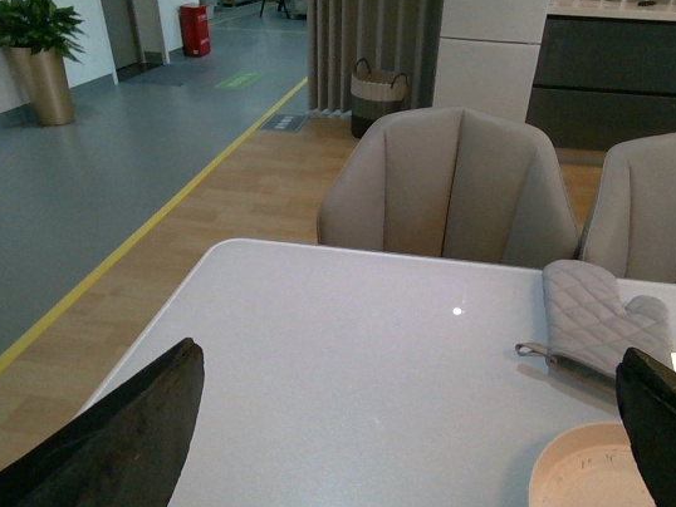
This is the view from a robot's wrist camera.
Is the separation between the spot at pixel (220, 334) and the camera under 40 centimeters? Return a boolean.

false

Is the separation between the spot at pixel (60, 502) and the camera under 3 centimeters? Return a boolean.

false

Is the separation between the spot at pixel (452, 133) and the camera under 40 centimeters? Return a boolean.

false

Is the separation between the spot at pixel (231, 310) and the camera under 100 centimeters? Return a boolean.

true

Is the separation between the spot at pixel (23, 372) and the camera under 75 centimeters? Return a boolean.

false

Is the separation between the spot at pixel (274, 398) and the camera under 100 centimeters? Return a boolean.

true

